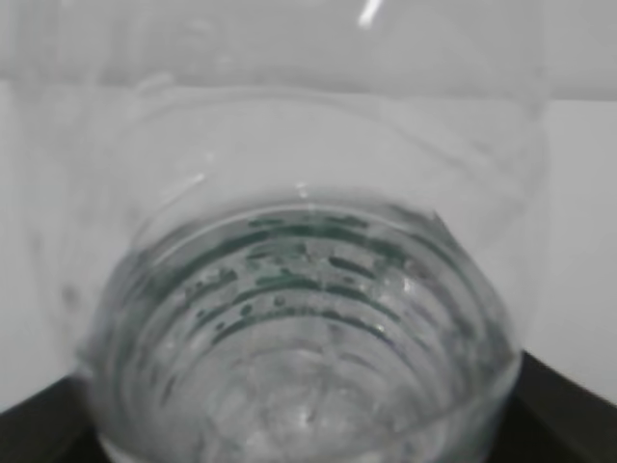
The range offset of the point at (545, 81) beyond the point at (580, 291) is 6.3 inches.
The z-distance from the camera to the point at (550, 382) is 3.1 inches.
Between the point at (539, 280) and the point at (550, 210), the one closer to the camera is the point at (539, 280).
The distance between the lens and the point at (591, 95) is 13.9 inches.
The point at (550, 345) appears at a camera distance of 6.7 inches.
